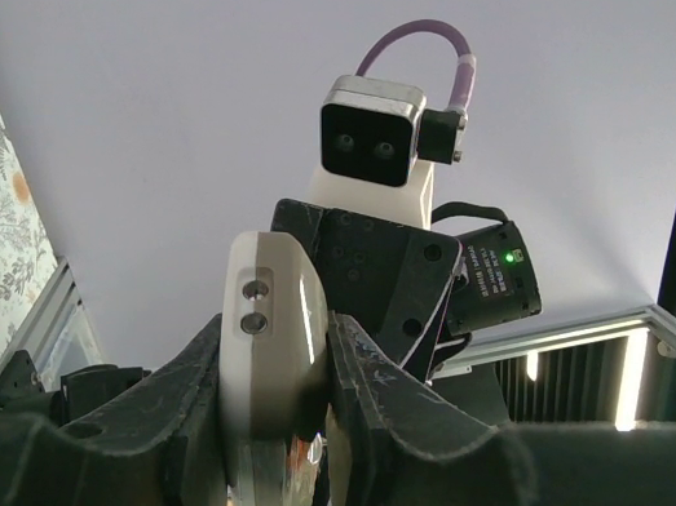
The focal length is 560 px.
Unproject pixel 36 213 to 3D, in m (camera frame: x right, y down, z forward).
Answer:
(-0.402, -0.053, 0.709)

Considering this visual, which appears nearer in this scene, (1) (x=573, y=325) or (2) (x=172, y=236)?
(2) (x=172, y=236)

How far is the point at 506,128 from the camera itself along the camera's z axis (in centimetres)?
80.2

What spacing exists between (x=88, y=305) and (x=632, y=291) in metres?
0.89

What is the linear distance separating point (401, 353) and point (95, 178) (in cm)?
64.8

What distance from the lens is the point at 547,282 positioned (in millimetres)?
936

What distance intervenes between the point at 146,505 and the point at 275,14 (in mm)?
717

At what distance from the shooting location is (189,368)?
0.10 m

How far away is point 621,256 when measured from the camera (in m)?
0.93

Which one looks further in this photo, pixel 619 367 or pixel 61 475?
pixel 619 367

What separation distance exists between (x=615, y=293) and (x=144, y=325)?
78.0 centimetres

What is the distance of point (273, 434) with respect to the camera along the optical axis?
0.10 meters

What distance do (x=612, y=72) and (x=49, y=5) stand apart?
0.74 m

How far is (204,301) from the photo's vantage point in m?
0.84

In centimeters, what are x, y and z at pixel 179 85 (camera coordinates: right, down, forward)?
(-20.7, -21.7, 70.5)

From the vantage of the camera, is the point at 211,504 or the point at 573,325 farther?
the point at 573,325

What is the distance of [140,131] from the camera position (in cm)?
72.0

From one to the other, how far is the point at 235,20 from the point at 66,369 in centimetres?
50.2

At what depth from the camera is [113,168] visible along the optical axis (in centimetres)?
73.4

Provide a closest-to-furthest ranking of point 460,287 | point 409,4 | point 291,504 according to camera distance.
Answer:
point 291,504 < point 460,287 < point 409,4

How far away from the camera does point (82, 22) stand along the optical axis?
654 mm

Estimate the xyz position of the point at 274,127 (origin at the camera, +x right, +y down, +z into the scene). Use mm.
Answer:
(-87, -170, 749)

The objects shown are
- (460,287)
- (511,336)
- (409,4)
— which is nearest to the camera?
(460,287)
